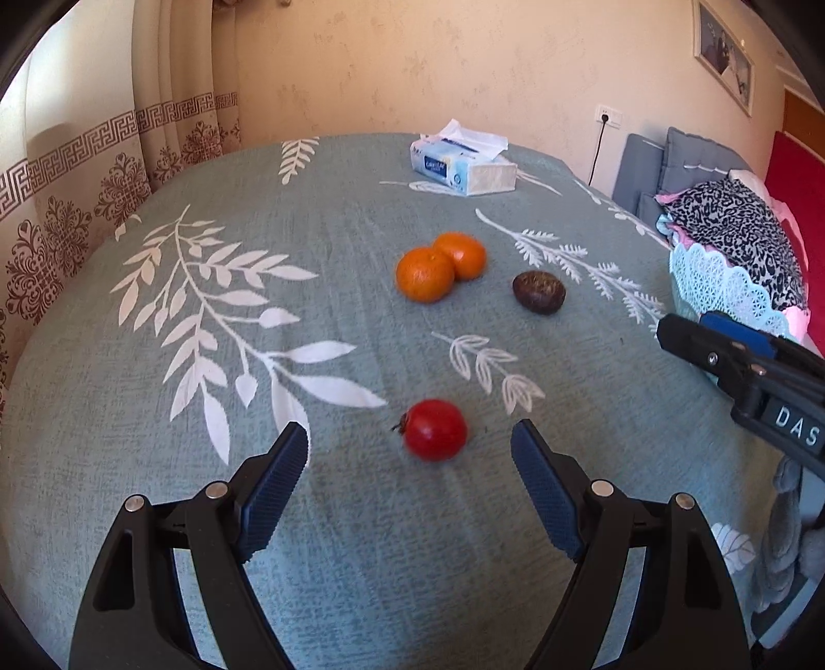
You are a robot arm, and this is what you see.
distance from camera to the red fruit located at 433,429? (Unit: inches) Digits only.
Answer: 5.2
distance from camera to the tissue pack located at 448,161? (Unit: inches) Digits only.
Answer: 13.6
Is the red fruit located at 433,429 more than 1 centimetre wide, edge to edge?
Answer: Yes
